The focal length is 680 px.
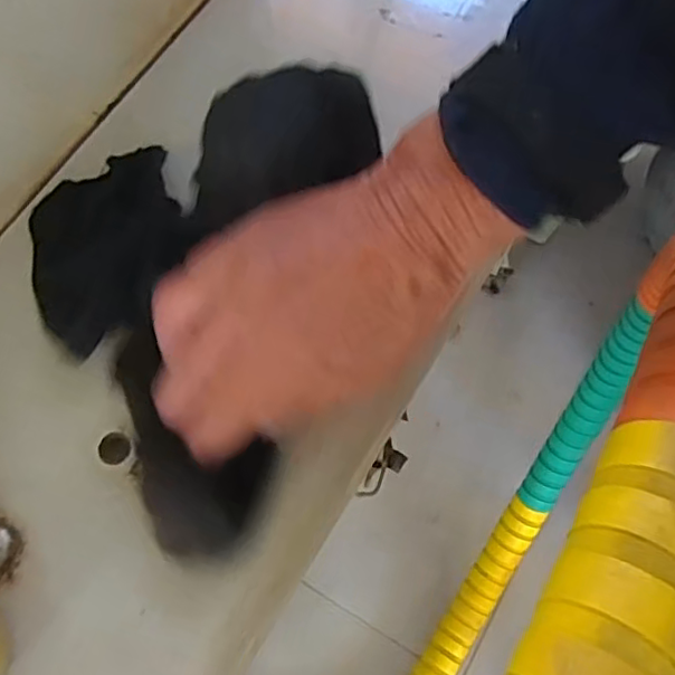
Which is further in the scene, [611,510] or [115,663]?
[115,663]

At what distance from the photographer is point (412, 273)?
0.819 ft

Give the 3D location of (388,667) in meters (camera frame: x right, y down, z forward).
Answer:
(0.075, 0.487, 1.000)

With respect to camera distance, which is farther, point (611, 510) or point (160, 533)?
point (160, 533)

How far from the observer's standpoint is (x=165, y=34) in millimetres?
399

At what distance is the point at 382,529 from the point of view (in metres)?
1.09

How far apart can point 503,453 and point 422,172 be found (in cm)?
94.6

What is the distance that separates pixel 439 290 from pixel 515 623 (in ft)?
3.02

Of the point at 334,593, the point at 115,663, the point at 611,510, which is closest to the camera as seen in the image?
the point at 611,510

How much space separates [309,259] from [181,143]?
159 millimetres

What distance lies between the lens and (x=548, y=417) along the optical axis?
1.13m

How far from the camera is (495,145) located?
23.8cm

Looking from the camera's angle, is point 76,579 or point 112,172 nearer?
point 76,579

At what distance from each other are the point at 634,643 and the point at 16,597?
0.804ft

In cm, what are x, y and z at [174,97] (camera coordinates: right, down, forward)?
(-9.2, -13.5, 38.2)

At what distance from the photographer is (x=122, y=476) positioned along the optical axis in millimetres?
309

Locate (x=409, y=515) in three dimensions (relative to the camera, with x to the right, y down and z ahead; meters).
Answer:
(0.116, 0.288, 1.095)

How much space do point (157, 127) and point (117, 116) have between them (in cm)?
2.5

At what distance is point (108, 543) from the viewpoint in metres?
0.30

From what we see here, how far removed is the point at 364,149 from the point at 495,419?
89.7 cm

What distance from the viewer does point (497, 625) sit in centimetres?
102.9

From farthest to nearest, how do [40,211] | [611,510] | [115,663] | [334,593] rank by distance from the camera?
[334,593], [40,211], [115,663], [611,510]

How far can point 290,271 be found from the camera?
25.0cm
